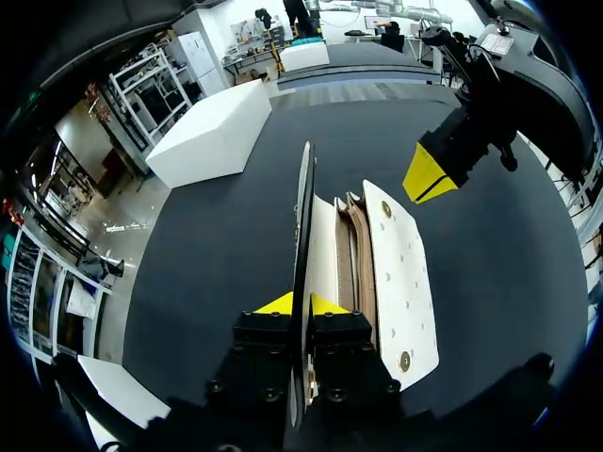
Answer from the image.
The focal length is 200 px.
measured distance the white block near column 212, row 132 to the point at column 388, row 181 (cm) ... 40.6
distance from camera to the white block near column 212, row 132 (cm) ... 39.7
further back: the point at column 327, row 135 or the point at column 331, row 182 ... point at column 327, row 135
distant one of the point at column 236, row 182, the point at column 388, row 181 ... point at column 236, row 182
distance between the point at column 236, row 182 and the point at column 171, row 347 (cm) ... 41.7
